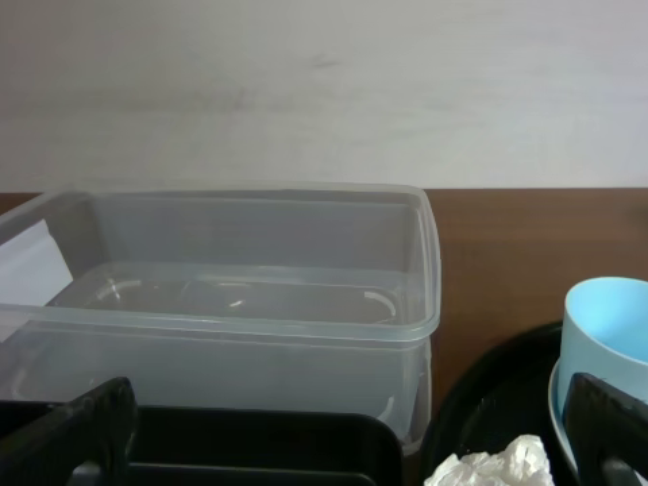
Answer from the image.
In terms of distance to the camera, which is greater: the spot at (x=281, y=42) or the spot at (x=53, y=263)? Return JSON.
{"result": "spot at (x=281, y=42)"}
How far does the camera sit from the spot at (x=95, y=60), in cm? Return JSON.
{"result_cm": 56.9}
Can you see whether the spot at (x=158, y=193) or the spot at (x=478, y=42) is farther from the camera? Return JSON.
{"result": "spot at (x=478, y=42)"}
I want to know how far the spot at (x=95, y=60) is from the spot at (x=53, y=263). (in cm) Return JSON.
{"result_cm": 31.8}
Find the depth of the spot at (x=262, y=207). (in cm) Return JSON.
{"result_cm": 39.0}
